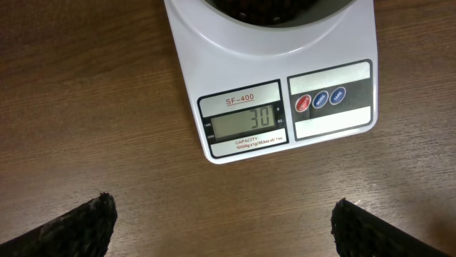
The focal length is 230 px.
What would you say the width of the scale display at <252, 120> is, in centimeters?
About 1.8 centimeters.

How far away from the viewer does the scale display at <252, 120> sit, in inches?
About 7.6 inches.

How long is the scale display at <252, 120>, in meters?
About 0.051 meters.

